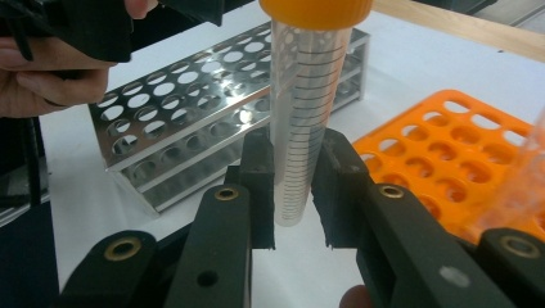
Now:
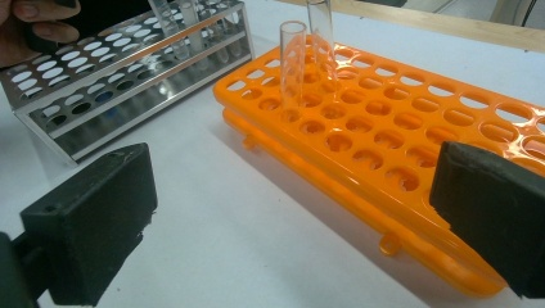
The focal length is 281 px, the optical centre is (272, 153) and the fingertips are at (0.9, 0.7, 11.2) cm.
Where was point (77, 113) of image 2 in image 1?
[168, 161]
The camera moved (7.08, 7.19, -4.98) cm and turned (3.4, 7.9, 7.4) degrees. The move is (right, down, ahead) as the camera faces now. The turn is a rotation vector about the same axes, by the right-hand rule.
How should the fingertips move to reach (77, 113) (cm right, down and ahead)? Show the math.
In image 1: (168, 161)
Lens distortion: small
With the camera's turn undone = (168, 161) rotated by (-3.4, -7.9, -7.4) degrees = (124, 196)
Disparity in y = 196 - 113 = 83 px
Pixels from centre = 196 - 153 = 43 px
Depth = (focal length × move down - pixels from centre × move ahead) / disparity = (281 × 7.19 - 43 × (-4.98)) / 83 = (2020.39 - (-214.14)) / 83 = 2234.53 / 83 = 26.9 cm
Right of the camera ≈ -18.8 cm
Down from the camera ≈ -3.9 cm
From the fingertips = (right, down, depth) - fingertips = (-18.8, -3.9, 26.9) - (0.9, 0.7, 11.2) = (-19.7, -4.6, 15.7) cm
Between the fingers? no
